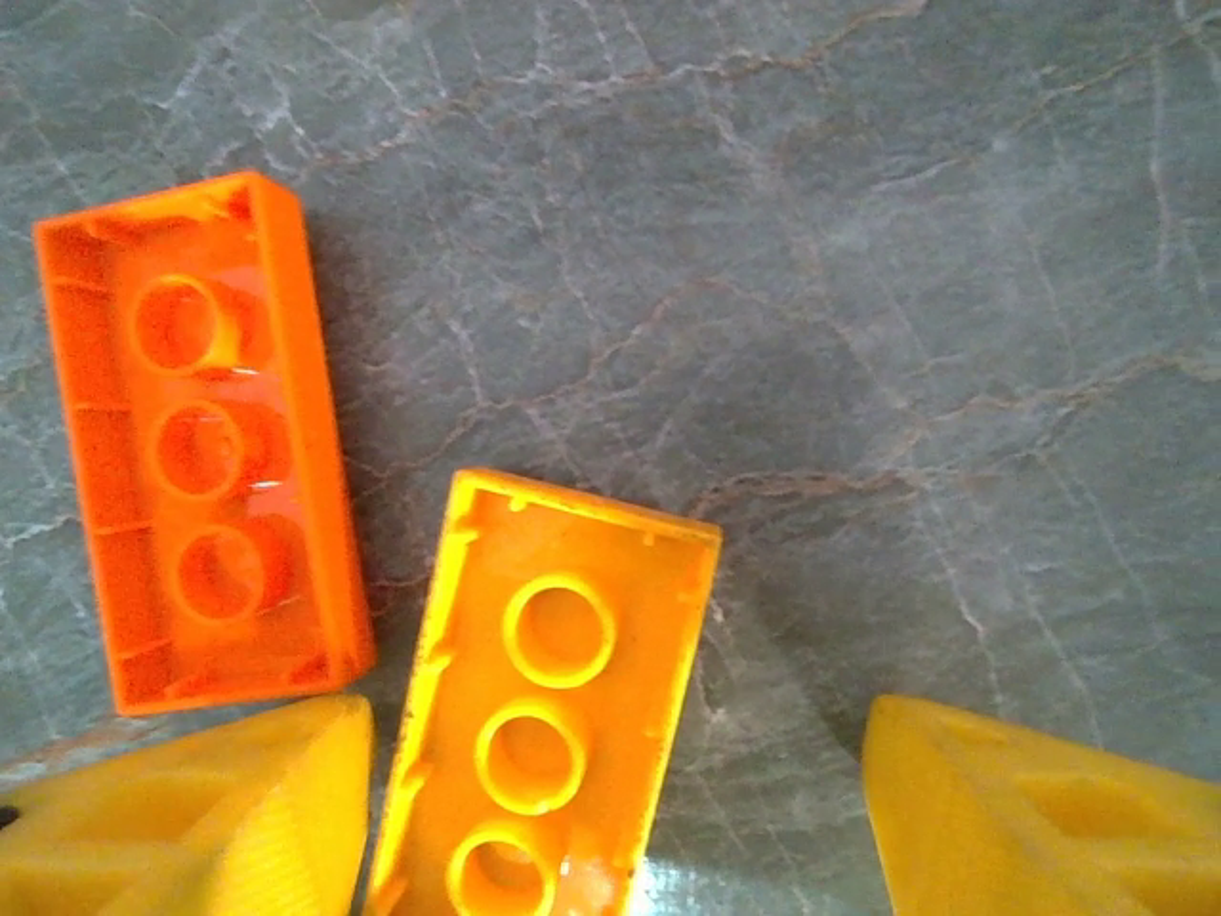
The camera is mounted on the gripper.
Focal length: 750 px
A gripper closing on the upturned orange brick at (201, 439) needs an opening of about 3 cm.
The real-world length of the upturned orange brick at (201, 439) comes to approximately 6 cm.
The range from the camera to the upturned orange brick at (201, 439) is 10 cm.
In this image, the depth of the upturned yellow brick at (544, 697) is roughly 9 cm.
